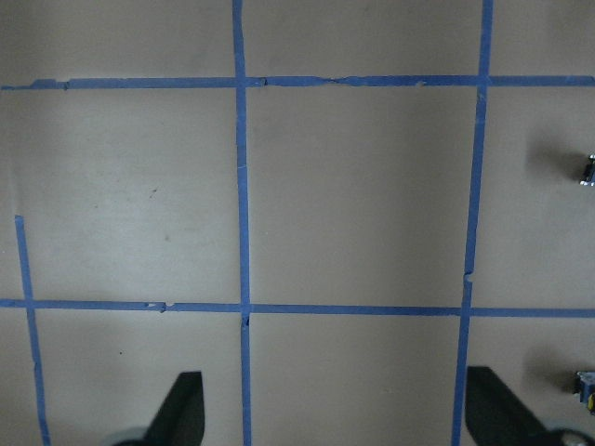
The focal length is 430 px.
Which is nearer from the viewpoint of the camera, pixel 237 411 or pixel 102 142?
pixel 102 142

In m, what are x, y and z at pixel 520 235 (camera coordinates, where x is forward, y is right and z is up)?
(0.448, 0.229, -0.013)

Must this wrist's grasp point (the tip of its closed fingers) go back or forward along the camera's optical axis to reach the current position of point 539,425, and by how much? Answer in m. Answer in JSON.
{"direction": "back", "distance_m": 0.047}

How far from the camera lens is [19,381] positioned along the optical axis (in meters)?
0.507

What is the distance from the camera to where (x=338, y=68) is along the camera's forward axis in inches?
16.73

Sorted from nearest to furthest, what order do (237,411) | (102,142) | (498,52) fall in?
(498,52) → (102,142) → (237,411)

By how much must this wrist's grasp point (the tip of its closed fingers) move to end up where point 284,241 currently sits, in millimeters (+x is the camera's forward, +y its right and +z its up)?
(300, -28, 38)

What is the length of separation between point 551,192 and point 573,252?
2.69 inches

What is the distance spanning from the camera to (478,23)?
0.411 meters

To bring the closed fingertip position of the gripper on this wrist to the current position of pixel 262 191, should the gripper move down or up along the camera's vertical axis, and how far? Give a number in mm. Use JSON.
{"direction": "up", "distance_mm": 90}

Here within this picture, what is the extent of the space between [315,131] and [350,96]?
1.90 inches

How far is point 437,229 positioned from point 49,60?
433mm

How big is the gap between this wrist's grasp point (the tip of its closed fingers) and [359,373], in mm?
348

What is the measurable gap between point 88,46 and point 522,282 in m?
0.509

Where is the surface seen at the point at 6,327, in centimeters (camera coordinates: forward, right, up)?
(49.5, -33.7, -12.0)

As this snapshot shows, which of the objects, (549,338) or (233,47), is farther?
(549,338)

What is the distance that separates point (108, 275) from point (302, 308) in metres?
0.217

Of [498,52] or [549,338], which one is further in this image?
[549,338]

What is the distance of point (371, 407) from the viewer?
0.493m

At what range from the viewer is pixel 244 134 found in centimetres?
44.1

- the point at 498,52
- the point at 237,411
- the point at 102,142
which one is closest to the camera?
the point at 498,52

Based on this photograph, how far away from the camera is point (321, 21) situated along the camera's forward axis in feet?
1.369

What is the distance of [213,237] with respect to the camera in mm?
463

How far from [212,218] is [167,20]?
0.659ft

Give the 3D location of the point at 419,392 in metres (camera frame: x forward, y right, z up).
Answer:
(0.487, 0.135, -0.191)

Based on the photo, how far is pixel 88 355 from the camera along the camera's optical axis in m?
0.497

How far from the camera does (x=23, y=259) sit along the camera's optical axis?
0.478m
